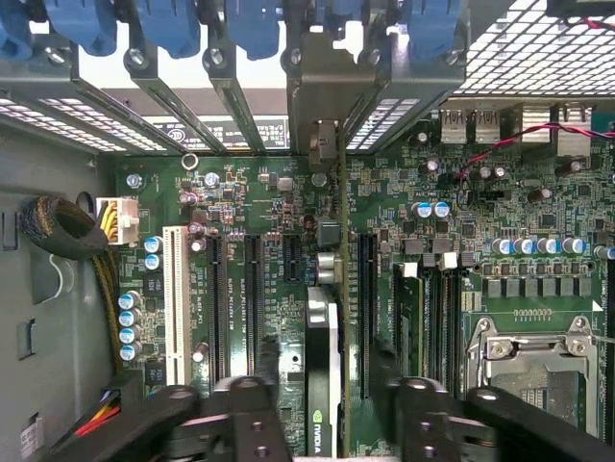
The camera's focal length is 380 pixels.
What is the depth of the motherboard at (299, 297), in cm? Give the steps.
Physical size ≈ 27.0 cm
Opposite edges: (120, 302), (606, 290)
Size in the image = √((606 - 120)² + (302 - 290)²) = 486 px
Distance from the camera = focal length · physical size / size in the image = 380 · 27.0 / 486 = 21.1 cm
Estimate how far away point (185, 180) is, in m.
0.20
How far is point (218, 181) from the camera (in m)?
0.20
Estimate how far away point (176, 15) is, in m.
0.08
